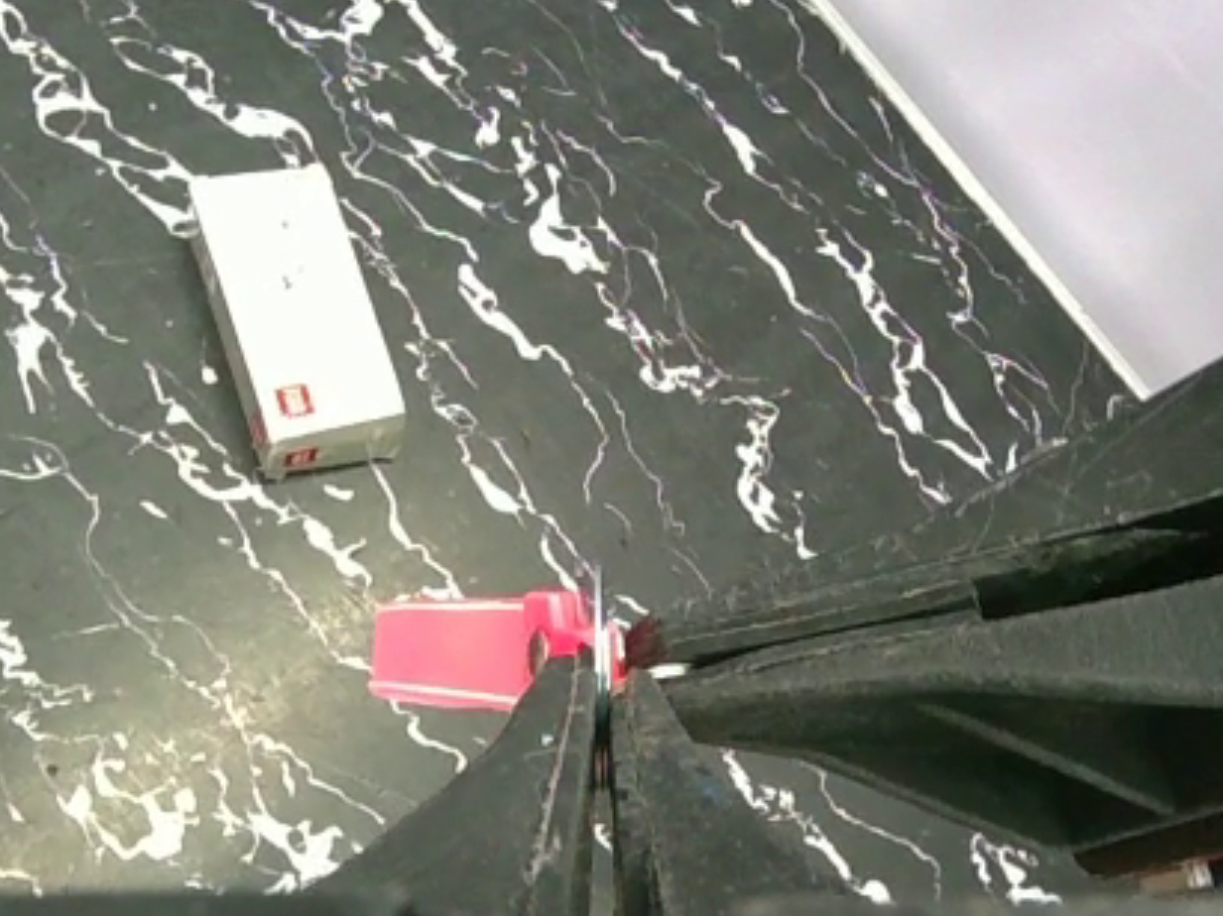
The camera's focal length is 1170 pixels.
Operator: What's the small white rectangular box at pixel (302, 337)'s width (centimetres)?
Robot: 5.6cm.
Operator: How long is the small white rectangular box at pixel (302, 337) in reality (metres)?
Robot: 0.117m.
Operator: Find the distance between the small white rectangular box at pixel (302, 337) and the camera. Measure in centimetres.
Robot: 43.8cm.
